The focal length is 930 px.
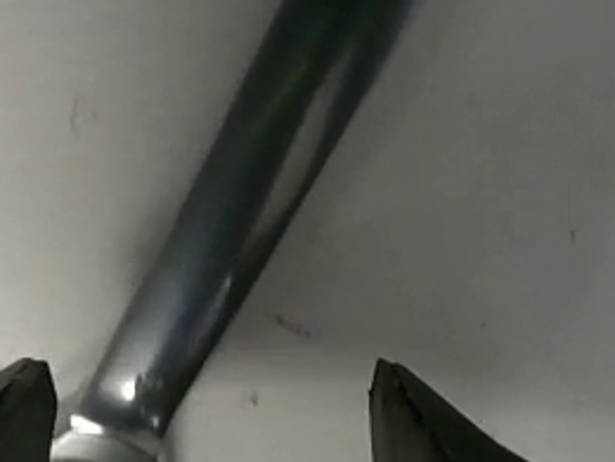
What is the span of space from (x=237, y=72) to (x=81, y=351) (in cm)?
7.9

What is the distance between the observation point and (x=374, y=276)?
0.548 ft

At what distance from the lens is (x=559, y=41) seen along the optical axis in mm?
132

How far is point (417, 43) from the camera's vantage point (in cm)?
13.3

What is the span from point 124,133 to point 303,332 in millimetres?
55

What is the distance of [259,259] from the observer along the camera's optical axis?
0.524 ft

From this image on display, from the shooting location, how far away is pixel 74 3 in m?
0.133

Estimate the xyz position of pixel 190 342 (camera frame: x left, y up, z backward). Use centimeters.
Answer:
(2.2, -2.1, -17.4)

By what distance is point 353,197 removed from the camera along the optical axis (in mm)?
154

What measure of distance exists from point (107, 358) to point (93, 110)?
6.0cm

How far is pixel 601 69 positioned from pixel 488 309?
0.171 ft

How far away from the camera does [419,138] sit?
0.145m

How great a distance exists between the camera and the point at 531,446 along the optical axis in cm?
20.0

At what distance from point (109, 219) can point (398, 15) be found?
6.4 centimetres

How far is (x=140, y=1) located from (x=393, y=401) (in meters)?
0.067

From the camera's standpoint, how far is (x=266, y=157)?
14.5 cm

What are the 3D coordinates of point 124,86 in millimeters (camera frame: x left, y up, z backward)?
(28, 22, -142)

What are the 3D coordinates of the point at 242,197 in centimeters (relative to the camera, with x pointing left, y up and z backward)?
(1.1, 0.5, -15.1)

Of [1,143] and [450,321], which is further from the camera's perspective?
[450,321]
